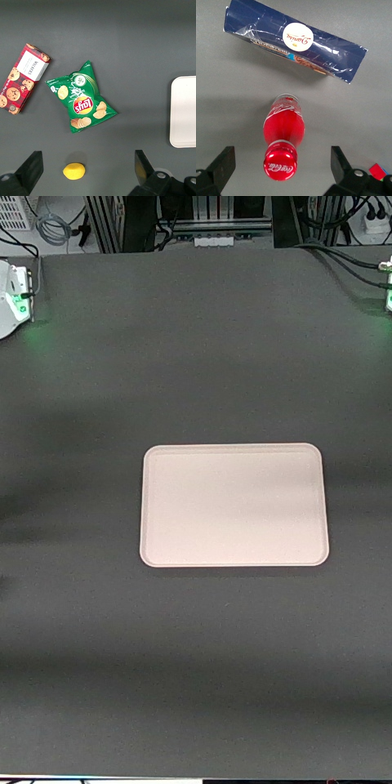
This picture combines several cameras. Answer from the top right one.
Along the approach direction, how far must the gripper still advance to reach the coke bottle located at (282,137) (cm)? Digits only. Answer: 1.2
